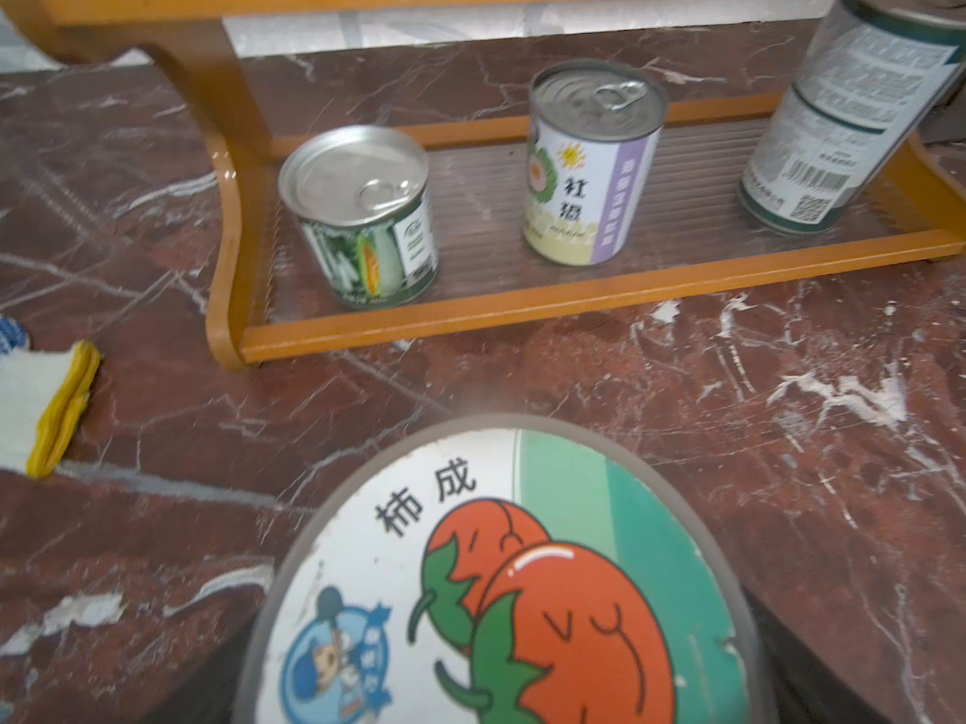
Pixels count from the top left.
Starting from the current fingertip position, how should the arm move in the gripper frame to reach the tall can near (896, 42)? Report lengths in mm. Positive means left and down and forward. (-190, -123, 183)
